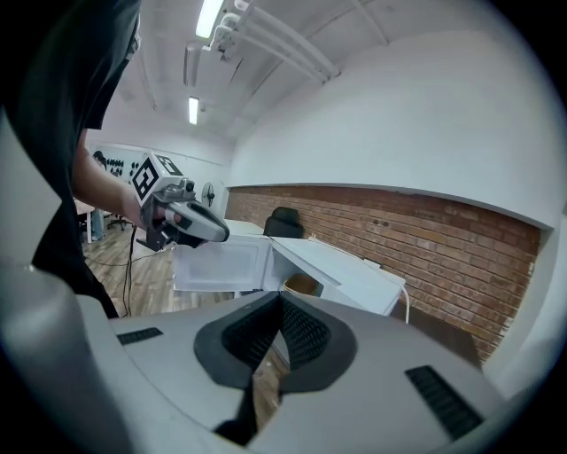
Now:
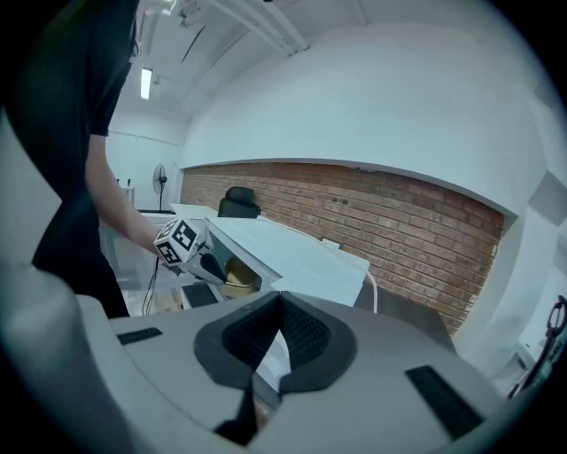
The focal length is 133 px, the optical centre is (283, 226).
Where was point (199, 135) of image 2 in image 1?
[245, 158]
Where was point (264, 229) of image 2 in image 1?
[317, 248]
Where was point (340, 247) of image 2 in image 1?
[381, 267]
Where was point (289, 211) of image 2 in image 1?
[331, 231]
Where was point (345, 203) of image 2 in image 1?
[385, 225]
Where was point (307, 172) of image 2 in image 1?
[349, 195]
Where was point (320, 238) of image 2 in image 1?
[362, 258]
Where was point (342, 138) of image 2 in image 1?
[381, 164]
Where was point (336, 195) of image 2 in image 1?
[377, 217]
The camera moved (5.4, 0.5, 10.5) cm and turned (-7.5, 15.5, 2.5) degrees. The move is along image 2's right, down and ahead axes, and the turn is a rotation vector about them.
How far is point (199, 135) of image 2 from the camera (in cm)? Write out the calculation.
In image 1: (245, 158)
Lens distortion: too large to triangulate
Depth ≈ 221.3 cm
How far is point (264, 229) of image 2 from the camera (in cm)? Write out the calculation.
In image 1: (317, 248)
Lens distortion: small
Corrected for the turn = (317, 248) rotated by (7.5, -15.5, -2.5) degrees = (281, 229)
Parallax in x = 281 - 264 = 17 px
Pixels from centre = 281 - 283 = -2 px
Depth = (focal length * move right - pixels from centre * move ahead) / parallax = (133 * 5.4 - (-2) * 10.5) / 17 = (718.2 - (-21)) / 17 = 739.2 / 17 = 43.5 cm
